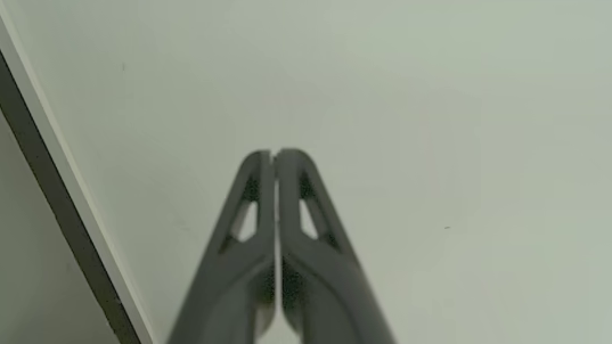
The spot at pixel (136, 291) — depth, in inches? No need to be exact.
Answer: It's roughly 37 in from the lens.
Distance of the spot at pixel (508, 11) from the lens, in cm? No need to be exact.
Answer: Estimated at 65 cm.
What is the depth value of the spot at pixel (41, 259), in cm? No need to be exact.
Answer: It's roughly 80 cm from the lens.
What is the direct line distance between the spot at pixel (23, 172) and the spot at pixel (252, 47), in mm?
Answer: They're about 386 mm apart.
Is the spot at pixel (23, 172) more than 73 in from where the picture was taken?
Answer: No
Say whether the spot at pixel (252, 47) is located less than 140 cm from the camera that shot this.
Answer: Yes
